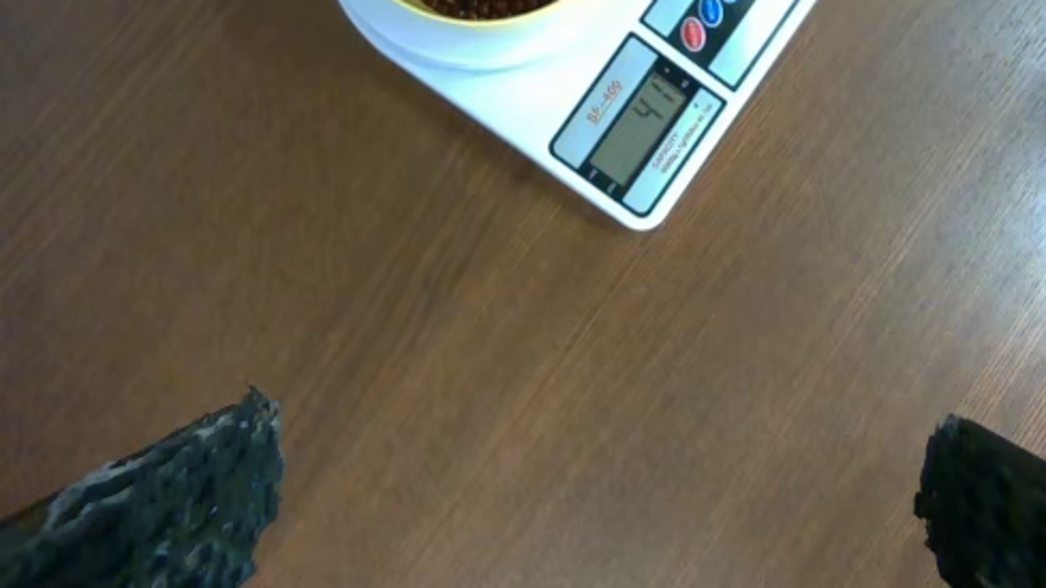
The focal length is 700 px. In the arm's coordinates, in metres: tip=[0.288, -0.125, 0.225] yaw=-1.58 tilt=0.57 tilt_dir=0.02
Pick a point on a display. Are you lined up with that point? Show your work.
Display: at (657, 103)
Where the gripper would land: (619, 333)
Gap right in the picture ≈ 0.017 m
Gap up in the picture ≈ 0.105 m
Picture right, in the arm's axes = (cos(yaw), sin(yaw)) = (cos(-1.58), sin(-1.58)) = (-0.009, -1.000)
Picture up, in the arm's axes = (-sin(yaw), cos(yaw)) = (1.000, -0.009)
Move = gap right × picture right + gap up × picture up = 0.017 × (-0.009, -1.000) + 0.105 × (1.000, -0.009) = (0.105, -0.018) m
Goal = tip + move = (0.288, -0.125) + (0.105, -0.018) = (0.393, -0.143) m
Length of the move = √(0.105² + (-0.018)²) = 0.107 m
Lined up (within 0.02 m)? 0.107 ≥ 0.02, so no
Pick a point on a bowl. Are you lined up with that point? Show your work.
Bowl: at (456, 33)
Where the gripper would land: (619, 333)
Gap right in the picture ≈ -0.063 m
Gap up in the picture ≈ 0.118 m
Picture right, in the arm's axes = (cos(yaw), sin(yaw)) = (cos(-1.58), sin(-1.58)) = (-0.009, -1.000)
Picture up, in the arm's axes = (-sin(yaw), cos(yaw)) = (1.000, -0.009)
Move = gap right × picture right + gap up × picture up = -0.063 × (-0.009, -1.000) + 0.118 × (1.000, -0.009) = (0.119, 0.062) m
Goal = tip + move = (0.288, -0.125) + (0.119, 0.062) = (0.407, -0.063) m
Length of the move = √(0.119² + 0.062²) = 0.134 m
Lined up (within 0.02 m)? 0.134 ≥ 0.02, so no
